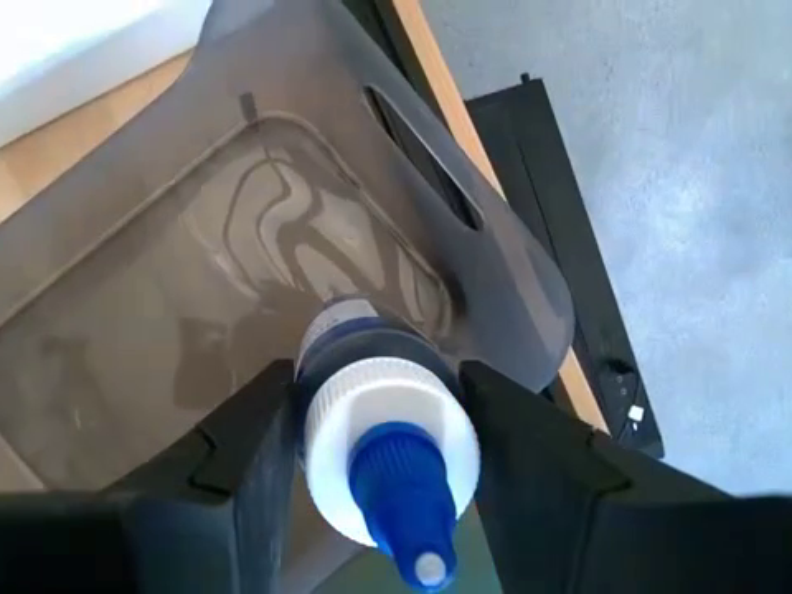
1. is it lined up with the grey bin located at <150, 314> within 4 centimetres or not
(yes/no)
no
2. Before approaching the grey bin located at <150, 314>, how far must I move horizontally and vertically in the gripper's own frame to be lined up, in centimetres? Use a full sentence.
In the gripper's own frame, pointing the fingers straight at the grey bin located at <150, 314> calls for a shift of 8.5 centimetres left and 2.9 centimetres down.
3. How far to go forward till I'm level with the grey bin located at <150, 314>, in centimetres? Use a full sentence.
The forward distance from the fingertips along the tool axis to the grey bin located at <150, 314> is 10.7 centimetres.
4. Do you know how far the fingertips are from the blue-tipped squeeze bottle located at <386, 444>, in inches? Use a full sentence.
From the end effector fingertips to the blue-tipped squeeze bottle located at <386, 444> it is 1.1 inches.
